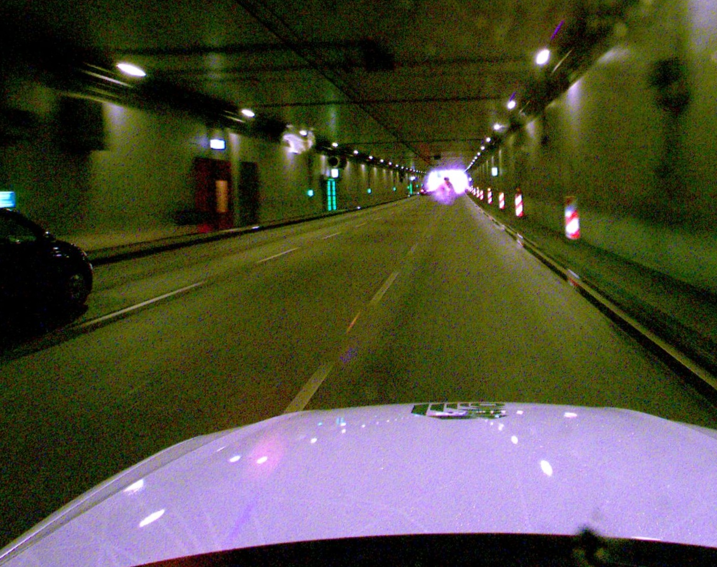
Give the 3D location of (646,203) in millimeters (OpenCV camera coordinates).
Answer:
(4870, -1284, 8985)

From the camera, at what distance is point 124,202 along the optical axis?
1717 centimetres

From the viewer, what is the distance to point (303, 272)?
11156 millimetres

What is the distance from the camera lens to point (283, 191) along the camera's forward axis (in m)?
31.3

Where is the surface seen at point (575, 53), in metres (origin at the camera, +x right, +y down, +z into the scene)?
(5.01, -5.20, 12.07)

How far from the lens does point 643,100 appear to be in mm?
8714

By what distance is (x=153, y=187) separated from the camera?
18.5 m

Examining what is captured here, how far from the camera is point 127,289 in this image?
31.4 feet

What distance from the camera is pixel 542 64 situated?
15321 millimetres

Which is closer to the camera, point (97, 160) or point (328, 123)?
point (97, 160)

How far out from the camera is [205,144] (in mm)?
21890

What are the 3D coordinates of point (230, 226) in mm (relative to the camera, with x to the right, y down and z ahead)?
(-4763, -2251, 22930)

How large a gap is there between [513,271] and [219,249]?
8.30m

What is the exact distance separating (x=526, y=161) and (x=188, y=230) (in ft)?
46.7

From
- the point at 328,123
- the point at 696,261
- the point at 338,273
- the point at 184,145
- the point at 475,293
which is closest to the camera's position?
the point at 696,261

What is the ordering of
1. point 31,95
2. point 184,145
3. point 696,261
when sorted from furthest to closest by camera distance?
point 184,145 → point 31,95 → point 696,261

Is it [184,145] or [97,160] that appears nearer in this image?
[97,160]

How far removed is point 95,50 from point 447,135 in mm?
25723

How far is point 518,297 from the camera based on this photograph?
8.06 m

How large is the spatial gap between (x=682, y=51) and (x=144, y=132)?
50.5 feet

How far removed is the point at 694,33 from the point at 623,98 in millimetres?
3284

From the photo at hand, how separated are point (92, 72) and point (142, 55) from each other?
122 cm

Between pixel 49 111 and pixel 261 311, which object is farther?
pixel 49 111
